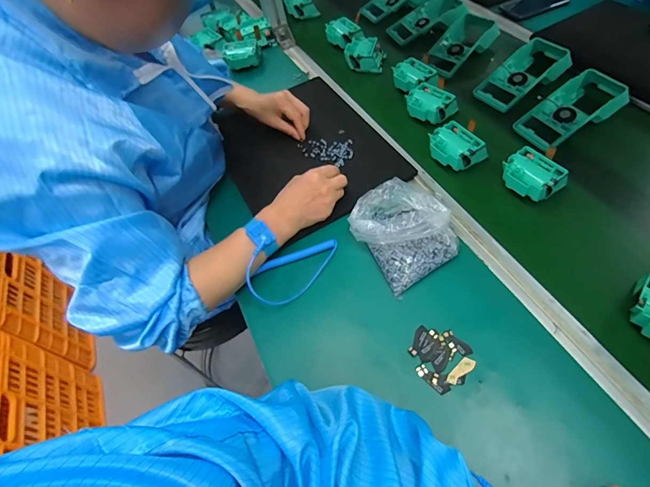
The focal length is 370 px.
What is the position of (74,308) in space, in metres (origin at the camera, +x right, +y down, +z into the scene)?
(-0.248, 0.065, 0.406)

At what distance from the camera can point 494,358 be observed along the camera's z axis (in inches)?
15.81

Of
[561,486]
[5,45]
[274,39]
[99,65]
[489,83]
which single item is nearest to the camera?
[561,486]

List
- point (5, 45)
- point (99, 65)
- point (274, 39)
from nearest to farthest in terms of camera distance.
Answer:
1. point (5, 45)
2. point (99, 65)
3. point (274, 39)

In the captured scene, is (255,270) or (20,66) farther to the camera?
(255,270)

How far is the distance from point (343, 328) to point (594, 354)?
0.285 m

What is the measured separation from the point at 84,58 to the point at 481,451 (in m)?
0.567

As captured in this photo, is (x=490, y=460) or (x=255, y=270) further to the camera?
(x=255, y=270)

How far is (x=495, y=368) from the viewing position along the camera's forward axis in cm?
39.6

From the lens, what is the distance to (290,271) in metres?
0.512

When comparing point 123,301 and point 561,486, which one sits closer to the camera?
point 561,486

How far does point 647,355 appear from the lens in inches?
14.87

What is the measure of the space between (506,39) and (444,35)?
0.137 m

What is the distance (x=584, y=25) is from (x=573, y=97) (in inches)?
8.90

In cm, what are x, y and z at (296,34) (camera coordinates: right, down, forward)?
(-7.3, -56.2, 99.0)

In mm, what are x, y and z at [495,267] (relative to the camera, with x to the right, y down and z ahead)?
(220, 31, 460)

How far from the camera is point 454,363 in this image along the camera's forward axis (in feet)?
1.340

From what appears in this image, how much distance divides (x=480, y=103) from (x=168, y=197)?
0.554 metres

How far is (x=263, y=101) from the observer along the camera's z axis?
2.078 ft

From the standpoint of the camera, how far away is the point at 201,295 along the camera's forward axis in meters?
0.453

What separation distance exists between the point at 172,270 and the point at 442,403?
0.327 m

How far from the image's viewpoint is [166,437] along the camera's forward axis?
23.5 cm

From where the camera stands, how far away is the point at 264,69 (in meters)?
0.854
